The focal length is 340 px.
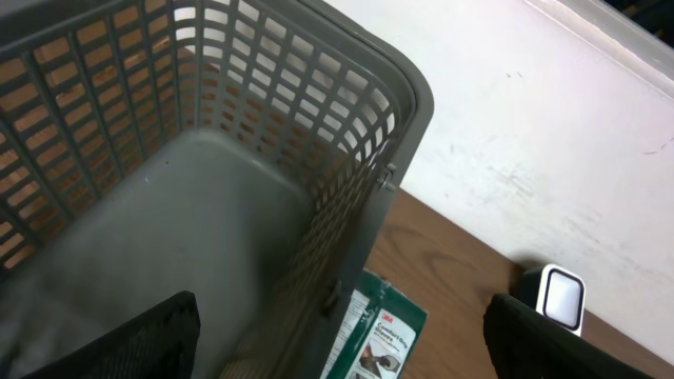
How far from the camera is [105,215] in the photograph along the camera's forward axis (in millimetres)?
417

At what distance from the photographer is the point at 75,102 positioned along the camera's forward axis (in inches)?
12.21

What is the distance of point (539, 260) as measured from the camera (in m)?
0.629

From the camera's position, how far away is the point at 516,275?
64.0 centimetres

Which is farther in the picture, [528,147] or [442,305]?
[442,305]

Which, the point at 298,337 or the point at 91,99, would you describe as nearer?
the point at 298,337

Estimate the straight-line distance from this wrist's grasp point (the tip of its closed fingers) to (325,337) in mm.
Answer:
94

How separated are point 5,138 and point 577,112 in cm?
59.6

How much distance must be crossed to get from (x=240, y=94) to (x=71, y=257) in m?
0.278

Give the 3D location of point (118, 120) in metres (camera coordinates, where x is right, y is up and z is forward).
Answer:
(-0.242, 0.076, 0.371)

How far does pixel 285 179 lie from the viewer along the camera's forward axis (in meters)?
0.532

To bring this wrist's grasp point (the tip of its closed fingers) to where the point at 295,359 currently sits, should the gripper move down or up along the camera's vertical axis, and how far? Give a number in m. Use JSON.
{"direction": "down", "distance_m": 0.051}

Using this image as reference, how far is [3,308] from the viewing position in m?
0.345

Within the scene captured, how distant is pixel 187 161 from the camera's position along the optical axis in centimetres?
48.8

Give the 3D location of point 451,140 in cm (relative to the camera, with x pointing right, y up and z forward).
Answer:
(17.6, 7.8, 54.0)

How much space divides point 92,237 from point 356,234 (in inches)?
13.88

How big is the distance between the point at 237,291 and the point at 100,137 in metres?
0.235

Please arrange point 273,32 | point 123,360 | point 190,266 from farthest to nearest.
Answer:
point 190,266
point 273,32
point 123,360

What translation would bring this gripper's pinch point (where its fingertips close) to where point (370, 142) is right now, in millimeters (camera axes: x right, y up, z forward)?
(37, 90, 314)

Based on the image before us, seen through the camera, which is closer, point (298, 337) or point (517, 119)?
point (298, 337)

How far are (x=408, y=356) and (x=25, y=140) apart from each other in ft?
1.561

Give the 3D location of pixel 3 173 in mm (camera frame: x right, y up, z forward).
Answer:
(-284, 14, 287)

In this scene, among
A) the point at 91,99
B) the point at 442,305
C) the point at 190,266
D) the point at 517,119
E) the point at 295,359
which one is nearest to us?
the point at 295,359

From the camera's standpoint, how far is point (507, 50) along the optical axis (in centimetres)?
41.9

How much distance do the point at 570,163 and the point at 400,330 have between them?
0.335m

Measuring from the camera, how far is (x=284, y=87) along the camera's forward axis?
1.421 feet

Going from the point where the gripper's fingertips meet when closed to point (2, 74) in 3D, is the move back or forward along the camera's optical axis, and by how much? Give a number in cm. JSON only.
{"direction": "forward", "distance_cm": 14.8}
